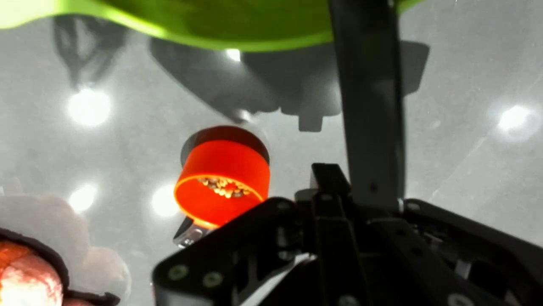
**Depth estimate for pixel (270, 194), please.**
Roughly 0.250 meters from the viewpoint.

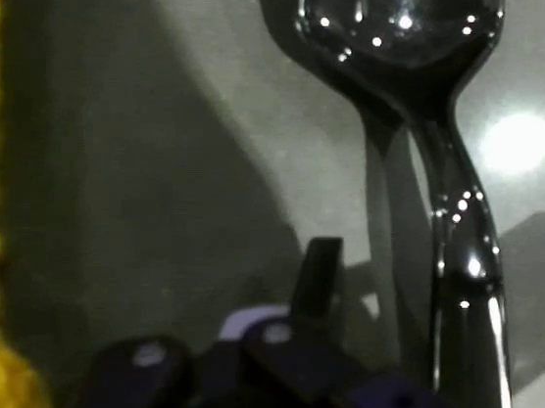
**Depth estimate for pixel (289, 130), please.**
Roughly 0.180 meters from the viewpoint.

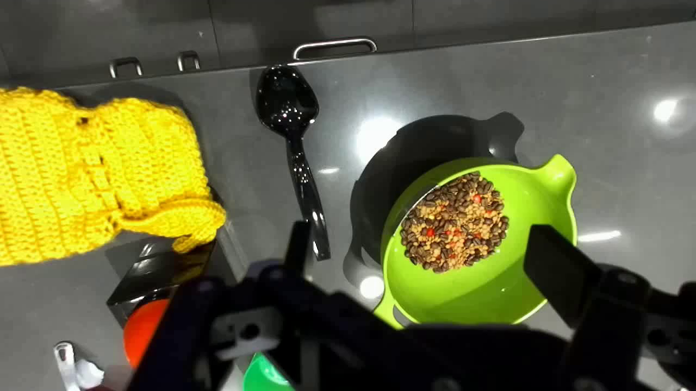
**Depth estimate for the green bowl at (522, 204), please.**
Roughly 0.429 meters from the viewpoint.

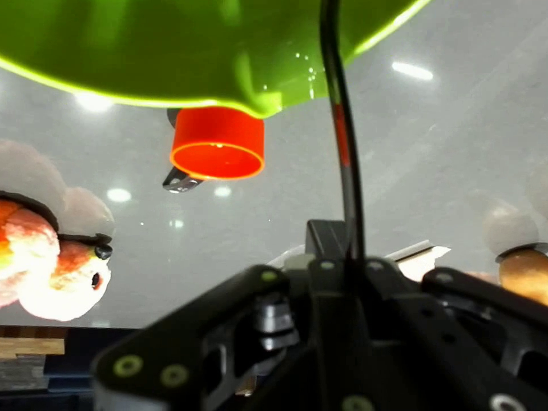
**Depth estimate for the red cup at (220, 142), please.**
Roughly 0.249 meters from the viewpoint.

